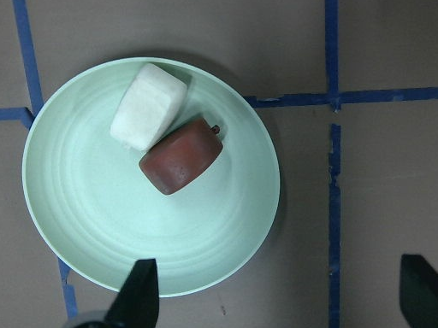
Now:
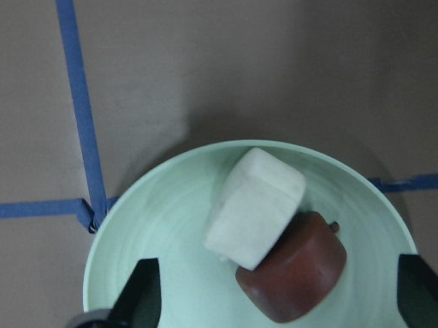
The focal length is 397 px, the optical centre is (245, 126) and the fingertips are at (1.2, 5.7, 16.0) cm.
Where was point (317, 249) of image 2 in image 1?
[195, 138]
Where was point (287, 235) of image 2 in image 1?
[175, 130]
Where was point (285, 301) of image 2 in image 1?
[169, 174]
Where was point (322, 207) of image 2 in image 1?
[209, 116]
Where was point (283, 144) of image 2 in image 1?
[170, 61]
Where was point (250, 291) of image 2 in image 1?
[146, 170]
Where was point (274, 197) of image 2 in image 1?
[156, 94]
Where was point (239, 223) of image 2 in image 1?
[132, 115]
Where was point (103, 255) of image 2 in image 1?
[38, 146]
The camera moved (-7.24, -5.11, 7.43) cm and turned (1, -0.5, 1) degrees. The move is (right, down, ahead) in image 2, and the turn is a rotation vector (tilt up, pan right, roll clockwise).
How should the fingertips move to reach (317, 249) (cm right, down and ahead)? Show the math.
In image 1: (195, 138)
Lens distortion: small
Corrected for the turn = (195, 138) rotated by (-1, 0.5, -1) degrees = (199, 146)
Shift in x = 199 - 317 = -118 px
Pixels from centre = 199 - 245 = -46 px
Depth = (focal length * move right - pixels from centre * move ahead) / shift = (397 * (-7.24) - (-46) * 7.43) / (-118) = (-2874.28 - (-341.78)) / (-118) = -2532.5 / (-118) = 21.5 cm
Right of the camera = (x - centre x) * depth / focal length = (317 - 245) * 21.5 / 397 = 3.9 cm
Down from the camera = (y - centre y) * depth / focal length = (249 - 126) * 21.5 / 397 = 6.7 cm
From the fingertips = (right, down, depth) - fingertips = (3.9, 6.7, 21.5) - (1.2, 5.7, 16.0) = (2.7, 1.0, 5.5) cm
Between the fingers? no
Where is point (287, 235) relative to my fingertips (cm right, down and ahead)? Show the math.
In image 1: (175, 130)
Lens distortion: small
Corrected for the turn = (175, 130) rotated by (-1, 0.5, -1) degrees = (179, 138)
Shift in x = 179 - 287 = -108 px
Pixels from centre = 179 - 245 = -66 px
Depth = (focal length * move right - pixels from centre * move ahead) / shift = (397 * (-7.24) - (-66) * 7.43) / (-108) = (-2874.28 - (-490.38)) / (-108) = -2383.9 / (-108) = 22.1 cm
Right of the camera = (x - centre x) * depth / focal length = (287 - 245) * 22.1 / 397 = 2.3 cm
Down from the camera = (y - centre y) * depth / focal length = (235 - 126) * 22.1 / 397 = 6.1 cm
From the fingertips = (right, down, depth) - fingertips = (2.3, 6.1, 22.1) - (1.2, 5.7, 16.0) = (1.1, 0.4, 6.1) cm
Between the fingers? no
